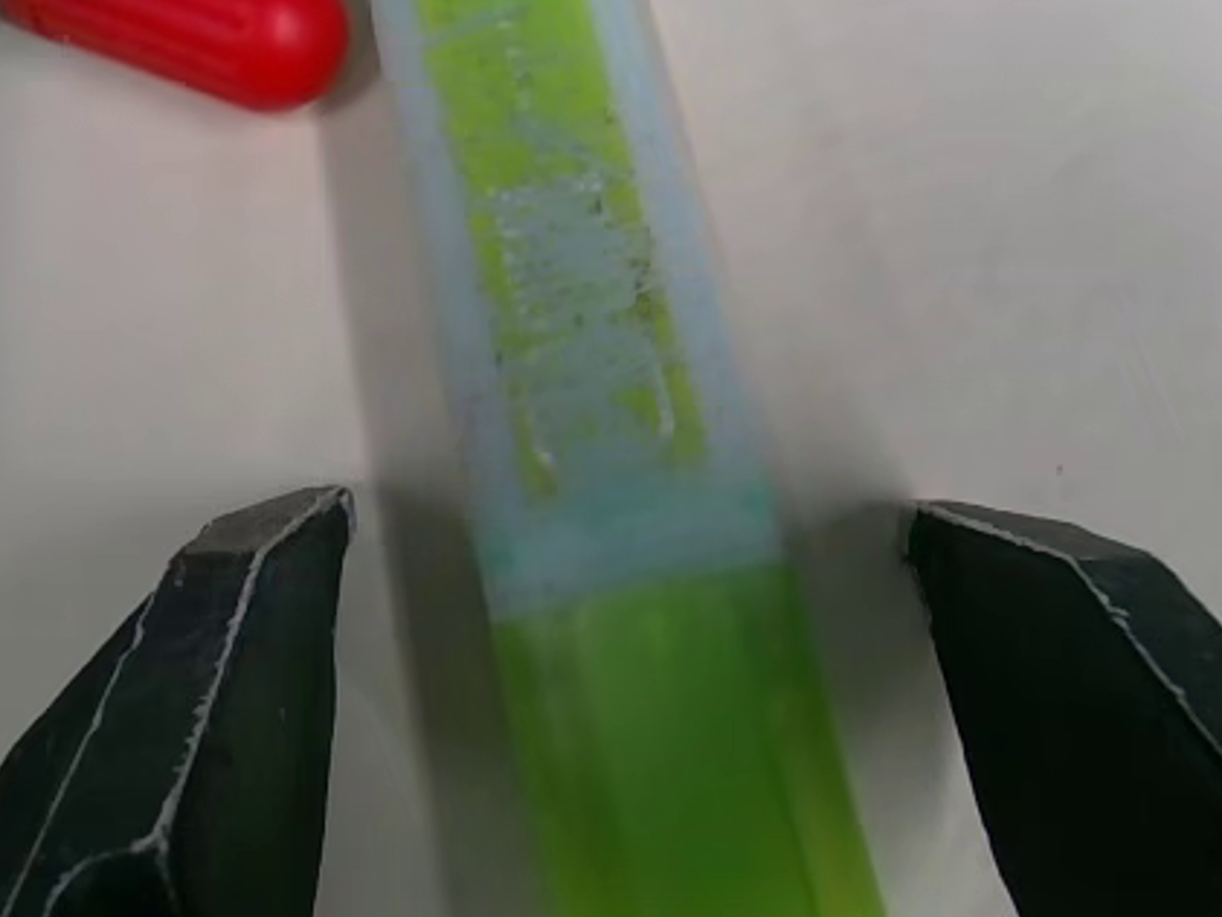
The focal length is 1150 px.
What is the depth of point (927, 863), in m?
0.095
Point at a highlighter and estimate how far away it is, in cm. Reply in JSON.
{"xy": [602, 465], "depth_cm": 9.3}
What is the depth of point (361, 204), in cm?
11.4
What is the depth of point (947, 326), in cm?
11.4
